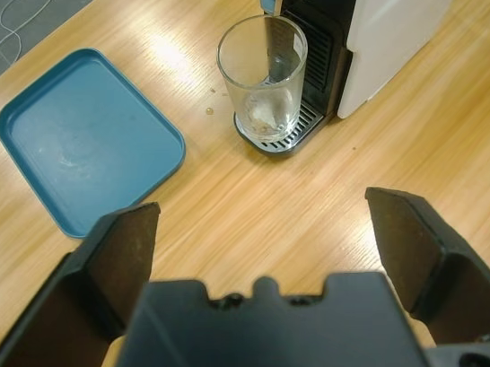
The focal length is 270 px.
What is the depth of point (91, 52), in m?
0.355
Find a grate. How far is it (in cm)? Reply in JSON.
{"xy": [310, 117], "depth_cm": 28.7}
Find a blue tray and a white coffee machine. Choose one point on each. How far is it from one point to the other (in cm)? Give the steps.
Blue tray: at (92, 146), depth ≈ 32.6 cm
White coffee machine: at (363, 33), depth ≈ 19.5 cm
Gap across the image ≈ 28.7 cm
Depth gap = 32.6 - 19.5 = 13.1 cm
Straight-line distance = sqrt(gap across the image^2 + depth gap^2) = sqrt(28.7^2 + 13.1^2) = 31.5 cm
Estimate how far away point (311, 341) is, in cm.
4.7
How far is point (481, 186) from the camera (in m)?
0.279
